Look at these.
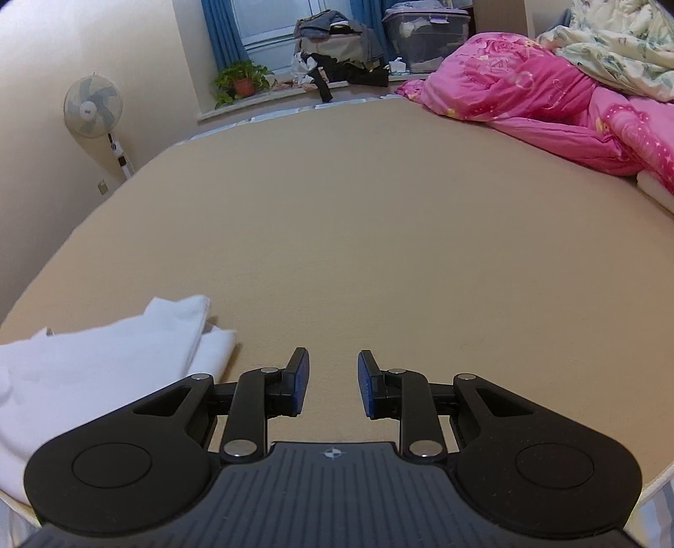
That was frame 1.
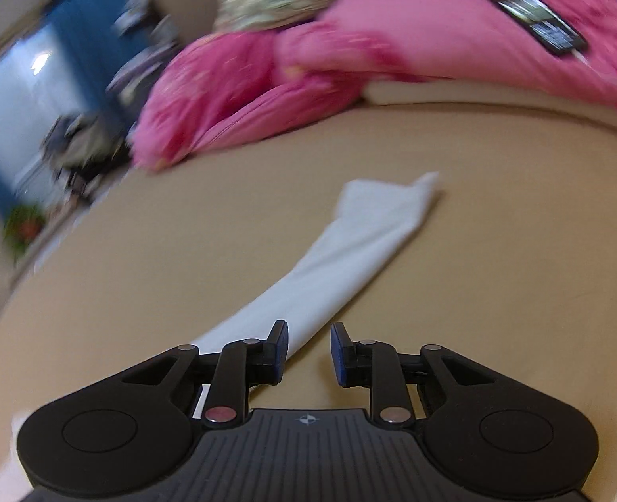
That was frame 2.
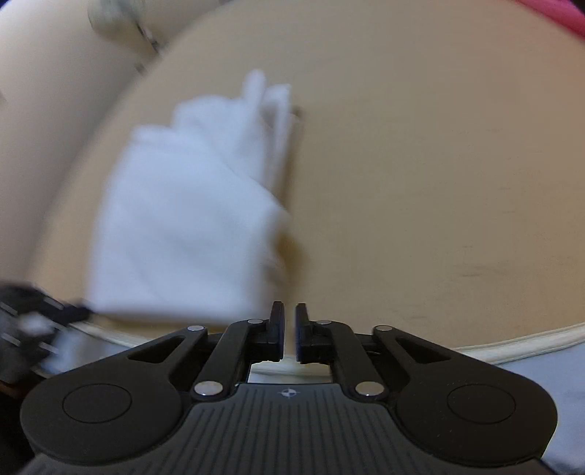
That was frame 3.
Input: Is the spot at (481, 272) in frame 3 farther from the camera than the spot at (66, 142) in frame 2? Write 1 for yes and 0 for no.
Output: 0
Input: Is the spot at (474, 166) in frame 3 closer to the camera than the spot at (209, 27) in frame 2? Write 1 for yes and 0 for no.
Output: 1
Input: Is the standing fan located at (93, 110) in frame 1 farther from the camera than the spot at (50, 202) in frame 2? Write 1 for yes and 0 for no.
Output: 0
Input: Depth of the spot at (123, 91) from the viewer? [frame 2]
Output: ~144.7 centimeters.
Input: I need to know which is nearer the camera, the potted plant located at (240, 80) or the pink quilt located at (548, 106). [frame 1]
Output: The pink quilt.
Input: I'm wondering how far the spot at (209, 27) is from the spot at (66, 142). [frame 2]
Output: ~121.4 centimeters.
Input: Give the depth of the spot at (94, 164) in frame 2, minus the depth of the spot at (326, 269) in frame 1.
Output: 109.9 centimeters.
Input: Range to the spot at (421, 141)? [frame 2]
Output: ~33.7 centimeters.
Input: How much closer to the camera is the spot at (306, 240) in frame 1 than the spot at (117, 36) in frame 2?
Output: 111.6 centimeters.
